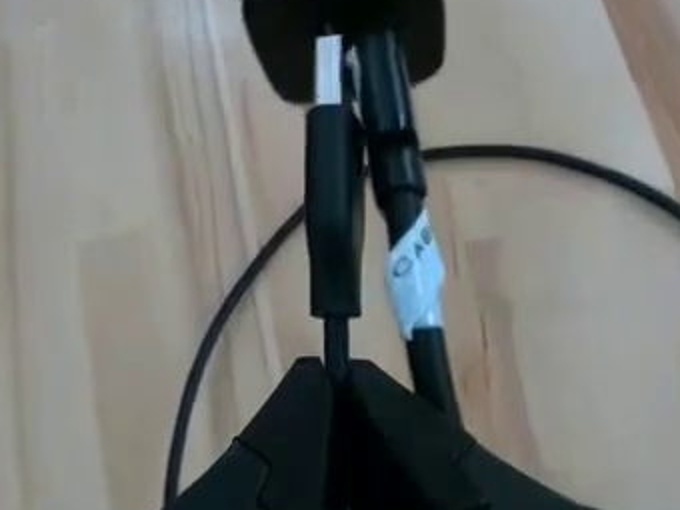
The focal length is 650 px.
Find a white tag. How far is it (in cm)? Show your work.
Position in the image: (415, 263)
Edges: (404, 237), (430, 327)
Span in pixels = sqrt((430 - 404)^2 + (327 - 237)^2) = 94 px
Physical span: about 1.4 cm
Depth = focal length * physical span / span in pixels = 650 * 1.4 / 94 = 9.7 cm
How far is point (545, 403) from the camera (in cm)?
27.1
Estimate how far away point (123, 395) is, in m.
0.31
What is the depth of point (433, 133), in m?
0.31
